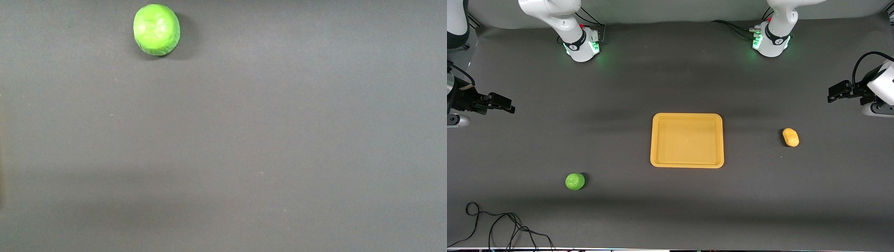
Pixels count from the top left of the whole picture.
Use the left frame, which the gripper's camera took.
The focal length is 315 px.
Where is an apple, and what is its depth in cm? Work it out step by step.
Position in the image: (155, 30)
Endpoints: (156, 4), (156, 55)
Span in pixels = 55 - 4 = 51 px
True span: about 7.4 cm
Depth = focal length * true span / span in pixels = 315 * 7.4 / 51 = 45.7 cm
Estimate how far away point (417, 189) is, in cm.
57.1
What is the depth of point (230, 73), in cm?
54.0
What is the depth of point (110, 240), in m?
0.62
